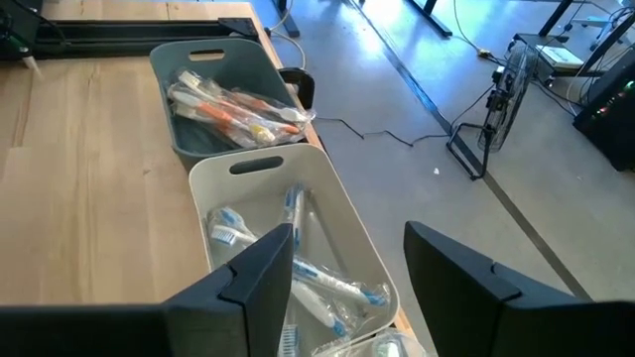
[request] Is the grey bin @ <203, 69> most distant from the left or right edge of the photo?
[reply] Right.
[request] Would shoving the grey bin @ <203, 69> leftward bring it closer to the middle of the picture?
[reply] No.
